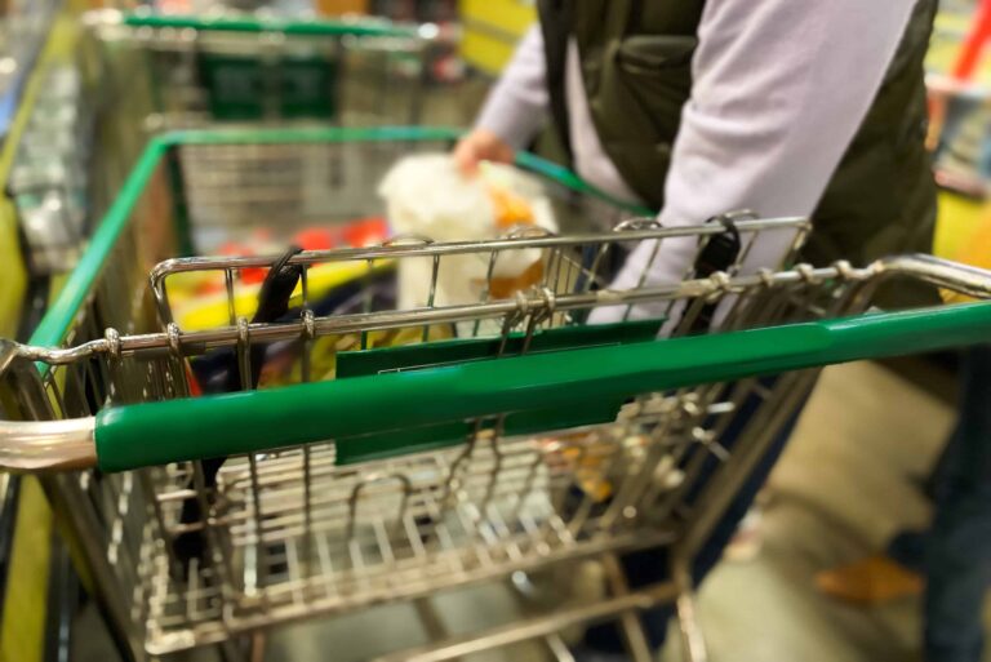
Please report the distance between the lens and the brown shoe. Answer in a sentence.
It's about 167.8 cm away.
70 cm: is the white plastic bag near (461, 220) farther than that from the camera? Return a boolean.
True
From the camera's point of view, is the point at (346, 421) or the point at (890, 454) farther away? Answer in a sentence.
The point at (890, 454) is the more distant one.
